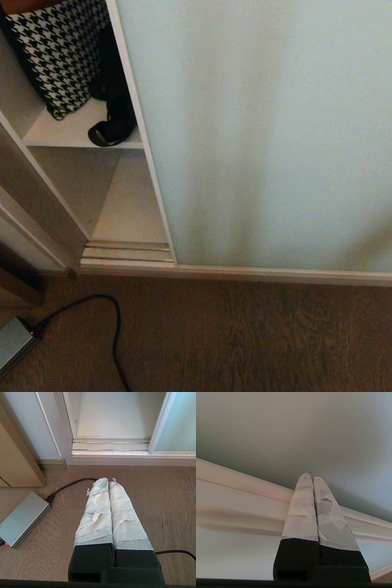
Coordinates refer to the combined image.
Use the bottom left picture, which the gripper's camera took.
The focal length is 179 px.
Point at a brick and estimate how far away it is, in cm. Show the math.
Location: (23, 520)
Edges: (4, 541), (42, 498)
Size in the image = √((42 − 4)² + (541 − 498)²) = 57 px
Physical size ≈ 21.4 cm
Distance from the camera = focal length × physical size / size in the image = 179 × 21.4 / 57 = 67.2 cm
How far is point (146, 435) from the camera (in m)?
0.821
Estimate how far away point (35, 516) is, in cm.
70.8
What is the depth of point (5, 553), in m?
0.709
